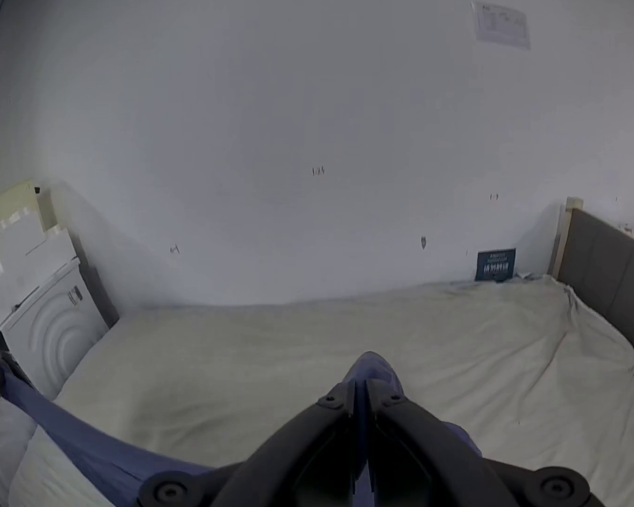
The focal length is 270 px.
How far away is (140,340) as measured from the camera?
0.917 meters

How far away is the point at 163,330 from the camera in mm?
964

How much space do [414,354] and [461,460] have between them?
0.678 meters

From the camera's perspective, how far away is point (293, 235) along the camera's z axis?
945 mm

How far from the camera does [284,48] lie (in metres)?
0.684

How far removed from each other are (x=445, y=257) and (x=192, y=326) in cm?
101.4

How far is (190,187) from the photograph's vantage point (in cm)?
91.5

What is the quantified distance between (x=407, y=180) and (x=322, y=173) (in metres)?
0.279

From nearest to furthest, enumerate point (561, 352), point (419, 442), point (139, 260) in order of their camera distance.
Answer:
point (419, 442) < point (561, 352) < point (139, 260)

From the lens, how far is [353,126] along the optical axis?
2.528ft

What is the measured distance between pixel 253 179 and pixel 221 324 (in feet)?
1.776

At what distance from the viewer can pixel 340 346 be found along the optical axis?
0.739 meters

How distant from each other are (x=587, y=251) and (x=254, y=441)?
115.4 centimetres

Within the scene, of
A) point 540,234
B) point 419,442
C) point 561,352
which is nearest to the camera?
point 419,442

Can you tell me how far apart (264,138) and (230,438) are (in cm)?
85.4

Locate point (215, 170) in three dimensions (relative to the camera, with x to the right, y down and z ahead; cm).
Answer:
(-36.3, -28.9, 87.8)

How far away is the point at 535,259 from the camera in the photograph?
85.6 centimetres

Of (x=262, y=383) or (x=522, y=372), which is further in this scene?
(x=262, y=383)

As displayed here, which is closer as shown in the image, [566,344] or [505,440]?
[505,440]

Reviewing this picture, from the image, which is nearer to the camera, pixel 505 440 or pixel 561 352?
pixel 505 440

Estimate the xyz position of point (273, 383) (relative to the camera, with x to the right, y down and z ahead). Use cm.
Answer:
(-12.6, 34.2, 65.2)

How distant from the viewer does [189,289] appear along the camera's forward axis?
110.4 centimetres

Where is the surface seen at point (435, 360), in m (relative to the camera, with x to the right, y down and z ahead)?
(0.301, 0.280, 0.603)
